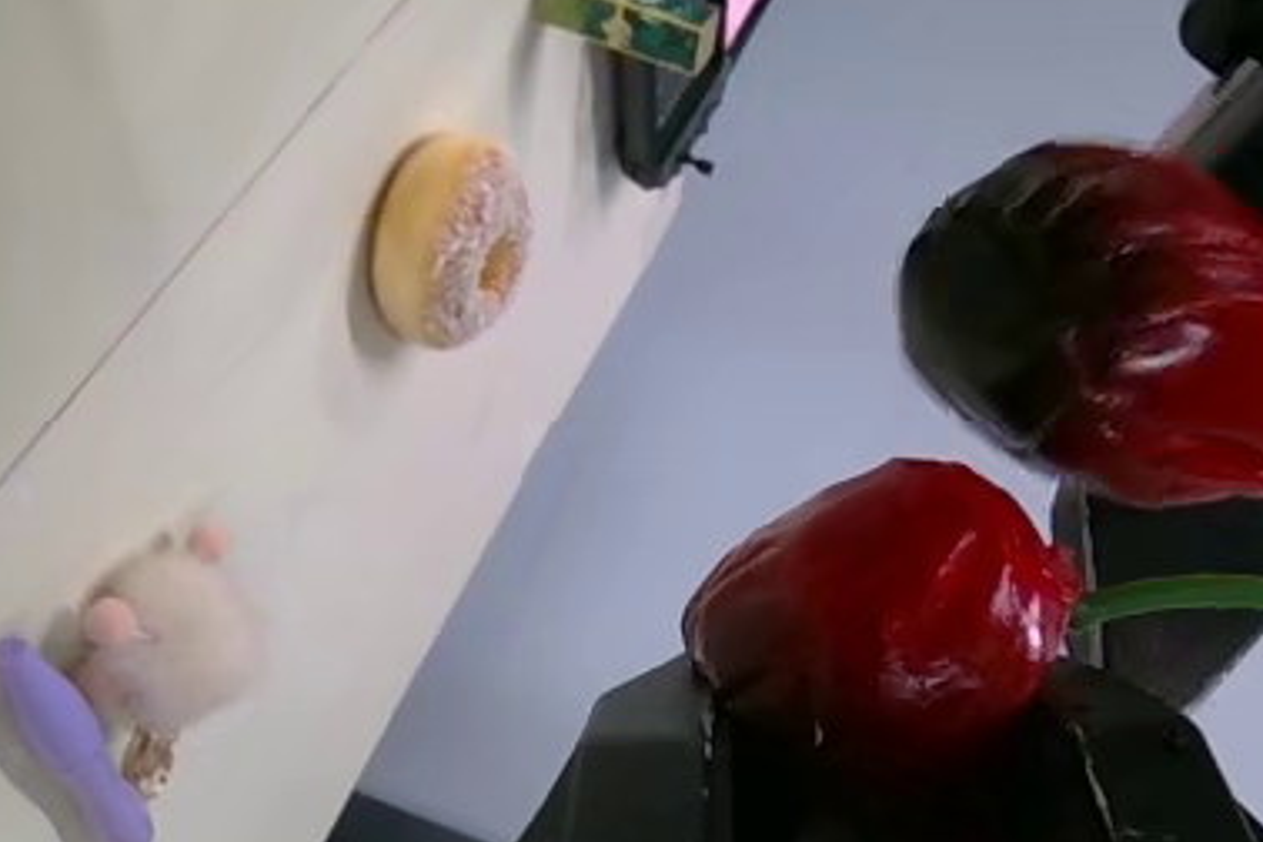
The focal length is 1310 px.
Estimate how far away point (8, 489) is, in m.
0.30
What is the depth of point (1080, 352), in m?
0.09
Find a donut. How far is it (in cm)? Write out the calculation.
Location: (456, 222)
Opposite edges: (451, 135), (451, 345)
Size in pixels = 345 - 135 = 210 px
True size ≈ 7.2 cm
Distance = focal length × true size / size in pixels = 1310 × 7.2 / 210 = 44.9 cm
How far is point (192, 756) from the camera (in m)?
0.45
